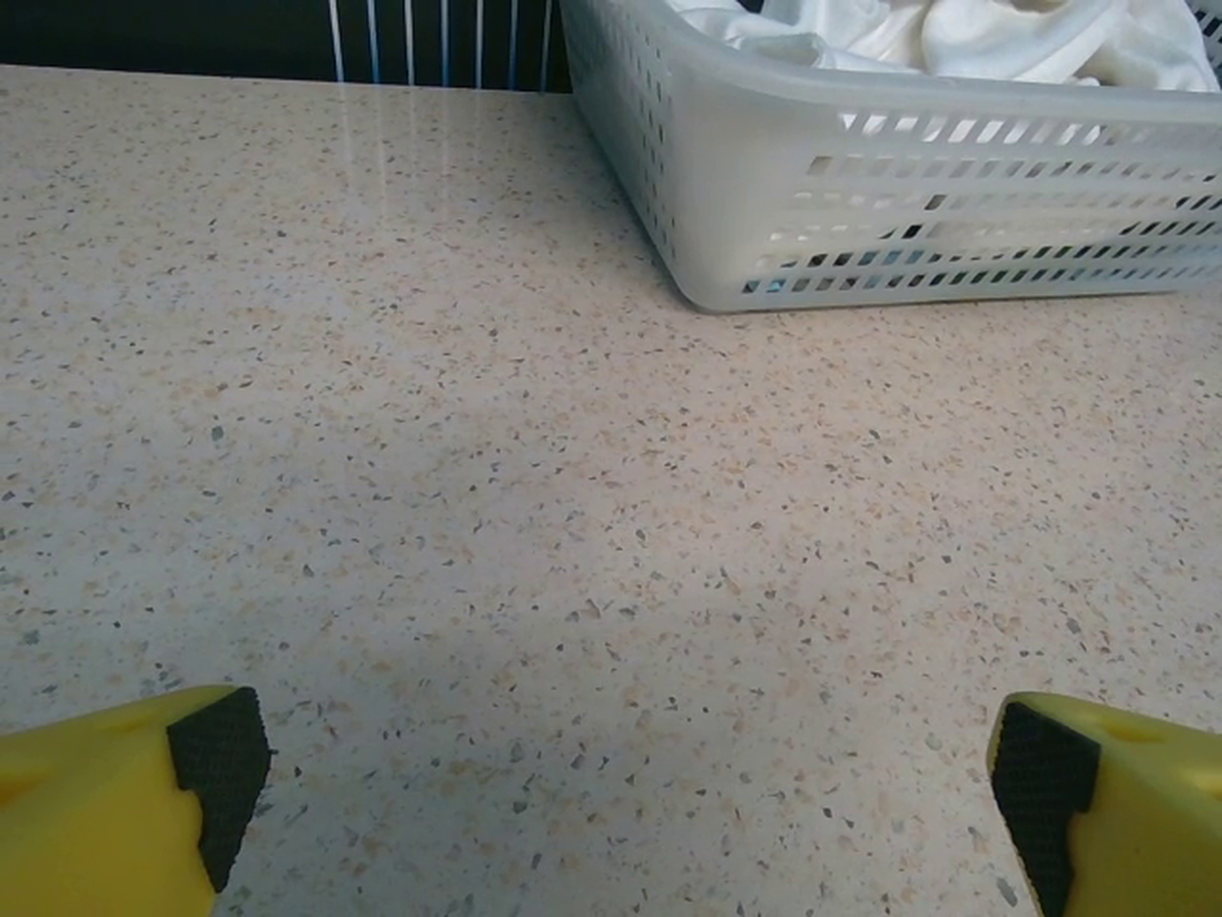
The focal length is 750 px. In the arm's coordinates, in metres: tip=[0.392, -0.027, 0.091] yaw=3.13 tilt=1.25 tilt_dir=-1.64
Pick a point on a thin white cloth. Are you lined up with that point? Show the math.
Thin white cloth: at (1114, 42)
Going straight down, the gripper lands at: (558, 898)
Gap right in the image ≈ 0.180 m
Gap up in the image ≈ 0.264 m
Image right, in the arm's axes = (cos(yaw), sin(yaw)) = (cos(3.13), sin(3.13)) = (-1.000, 0.012)
Image up, in the arm's axes = (-sin(yaw), cos(yaw)) = (-0.012, -1.000)
Move = gap right * image right + gap up * image up = 0.180 * (-1.000, 0.012) + 0.264 * (-0.012, -1.000) = (-0.183, -0.262) m
Goal = tip + move = (0.392, -0.027) + (-0.183, -0.262) = (0.209, -0.289) m
Length of the move = sqrt((-0.183)^2 + (-0.262)^2) = 0.320 m
Lined up (within 0.02 m)? 0.320 >= 0.02, so no
